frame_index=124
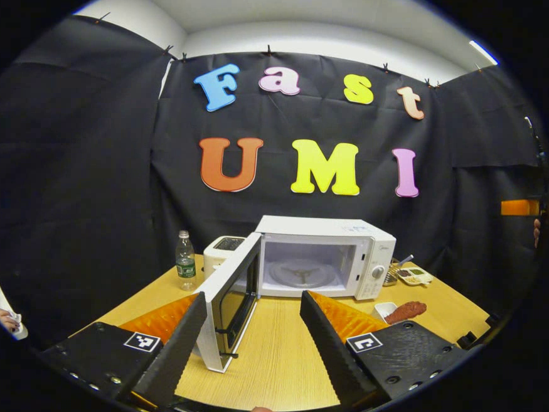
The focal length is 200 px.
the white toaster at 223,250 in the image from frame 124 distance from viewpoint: 54 centimeters
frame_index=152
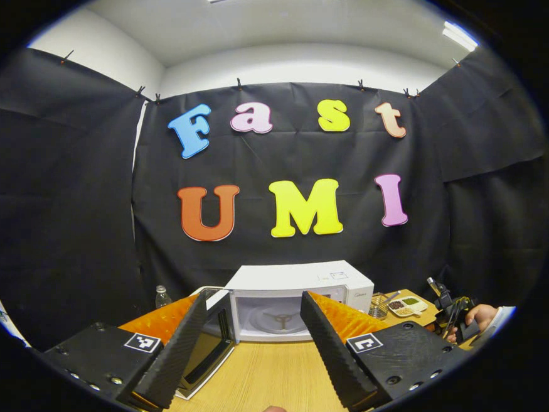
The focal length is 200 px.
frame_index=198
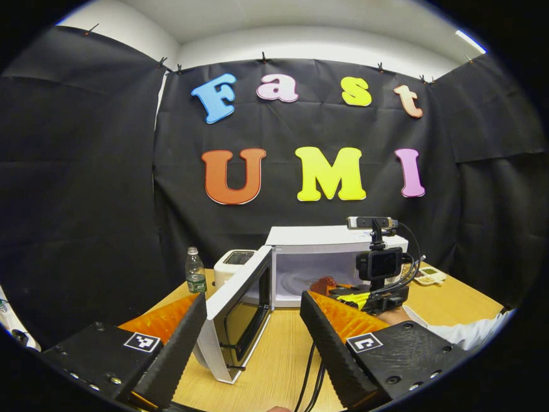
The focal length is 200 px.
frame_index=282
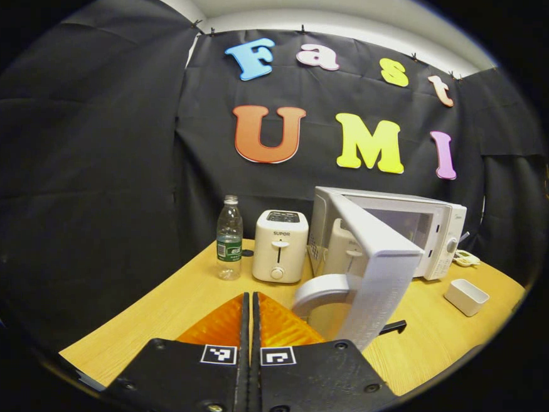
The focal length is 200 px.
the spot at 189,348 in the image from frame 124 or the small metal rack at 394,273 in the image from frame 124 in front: The spot at 189,348 in the image from frame 124
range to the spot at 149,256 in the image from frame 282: 66 centimeters
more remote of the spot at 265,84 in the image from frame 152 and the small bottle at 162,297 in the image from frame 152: The spot at 265,84 in the image from frame 152
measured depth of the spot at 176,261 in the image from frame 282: 79 centimeters
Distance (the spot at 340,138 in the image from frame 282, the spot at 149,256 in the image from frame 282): 95 centimeters
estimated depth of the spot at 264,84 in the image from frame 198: 88 centimeters
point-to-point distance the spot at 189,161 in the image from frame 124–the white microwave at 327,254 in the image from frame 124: 74 centimeters
